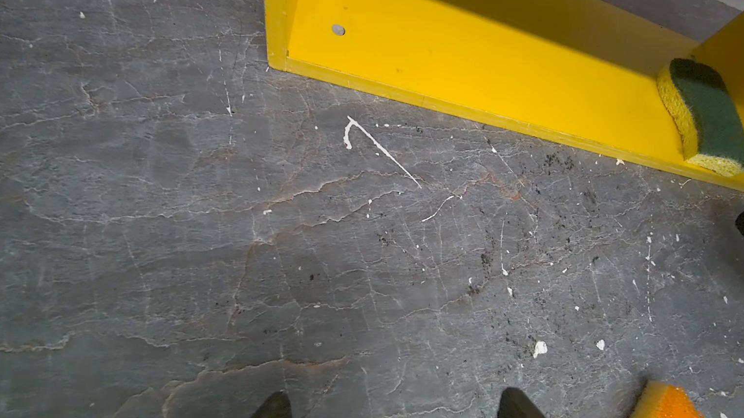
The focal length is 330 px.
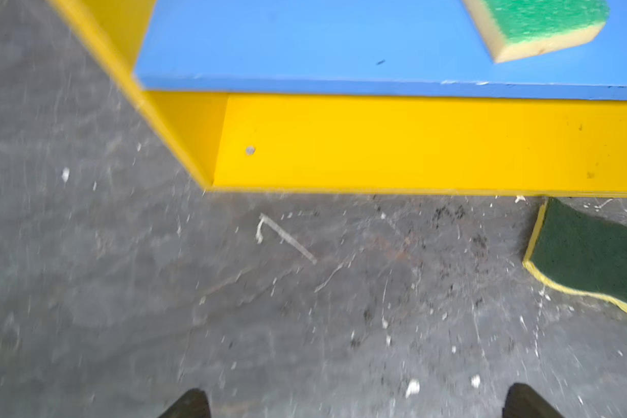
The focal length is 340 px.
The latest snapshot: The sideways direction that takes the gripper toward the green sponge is right.
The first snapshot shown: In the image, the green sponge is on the right.
